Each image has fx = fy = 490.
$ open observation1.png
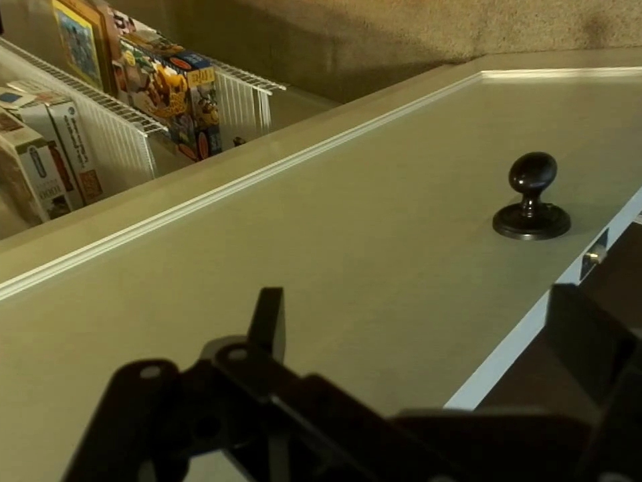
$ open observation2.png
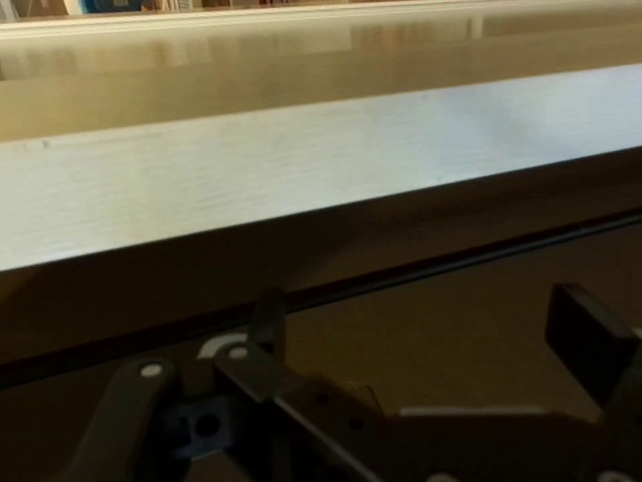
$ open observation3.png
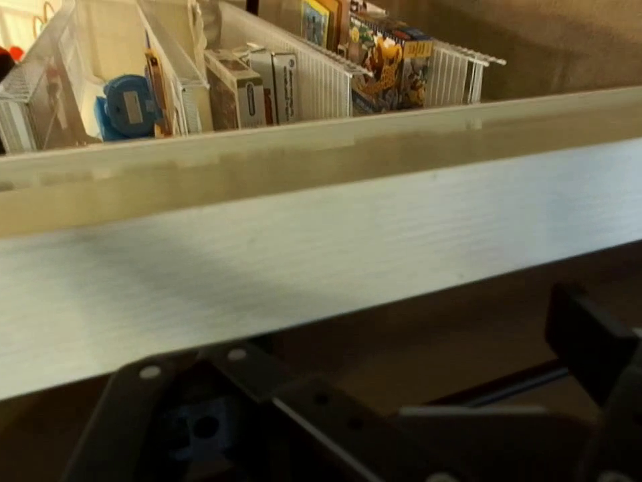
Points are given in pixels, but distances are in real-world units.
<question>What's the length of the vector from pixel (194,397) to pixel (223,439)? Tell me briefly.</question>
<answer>~1.4 cm</answer>
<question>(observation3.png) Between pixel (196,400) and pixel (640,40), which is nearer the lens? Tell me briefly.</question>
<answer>Closer: pixel (196,400)</answer>
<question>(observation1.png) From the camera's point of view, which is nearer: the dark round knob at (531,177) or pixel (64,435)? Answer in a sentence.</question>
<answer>The closer one is pixel (64,435).</answer>
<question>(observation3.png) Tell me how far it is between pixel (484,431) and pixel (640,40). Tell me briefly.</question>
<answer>Somewhere around 169.7 cm.</answer>
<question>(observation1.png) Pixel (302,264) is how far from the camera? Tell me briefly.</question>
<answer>52.0 cm, roughly.</answer>
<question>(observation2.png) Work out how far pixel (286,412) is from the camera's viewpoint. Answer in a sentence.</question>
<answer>The camera is 8.9 cm from pixel (286,412).</answer>
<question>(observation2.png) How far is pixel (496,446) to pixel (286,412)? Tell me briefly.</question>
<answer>~3.8 cm</answer>
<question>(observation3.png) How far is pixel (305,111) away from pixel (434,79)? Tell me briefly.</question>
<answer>Around 31.6 cm.</answer>
